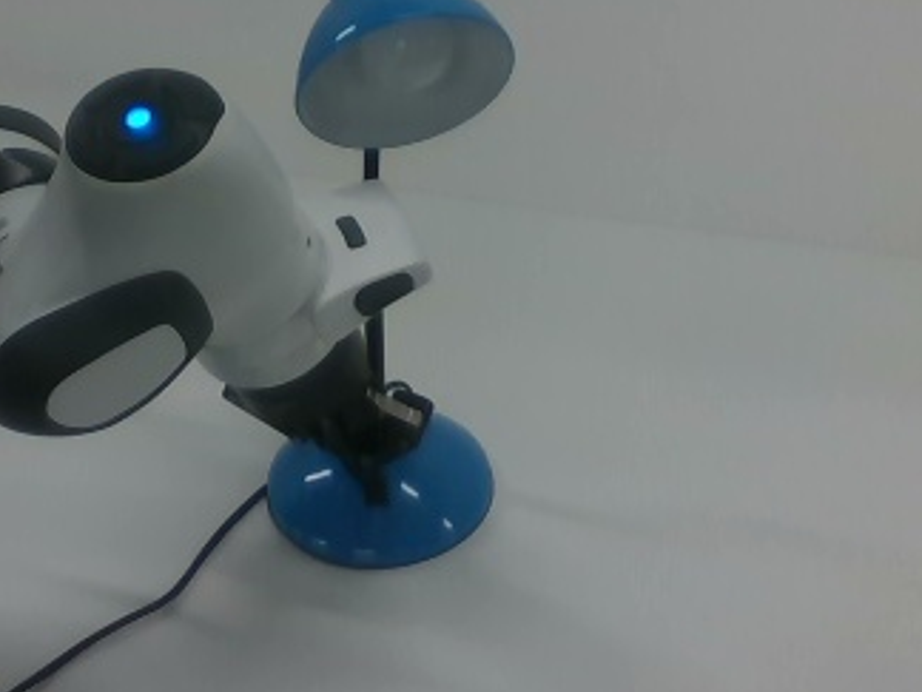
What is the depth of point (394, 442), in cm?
94.7
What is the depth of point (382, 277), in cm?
85.0
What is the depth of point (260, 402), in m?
0.903
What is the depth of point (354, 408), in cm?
93.0
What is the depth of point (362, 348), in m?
0.918
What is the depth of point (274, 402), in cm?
89.8
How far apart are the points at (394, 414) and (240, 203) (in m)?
0.218
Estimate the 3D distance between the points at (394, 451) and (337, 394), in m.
0.073
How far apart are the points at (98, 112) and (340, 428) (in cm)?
27.0
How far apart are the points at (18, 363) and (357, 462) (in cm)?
30.2
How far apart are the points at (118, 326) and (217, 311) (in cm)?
6.3
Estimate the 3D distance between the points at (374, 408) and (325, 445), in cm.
7.7
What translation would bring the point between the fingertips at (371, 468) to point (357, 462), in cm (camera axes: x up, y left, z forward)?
0.7, 1.1, -3.3
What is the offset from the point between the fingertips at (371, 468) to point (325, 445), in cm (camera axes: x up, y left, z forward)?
1.8, 3.0, -4.0
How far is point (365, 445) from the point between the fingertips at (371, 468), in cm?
5.4
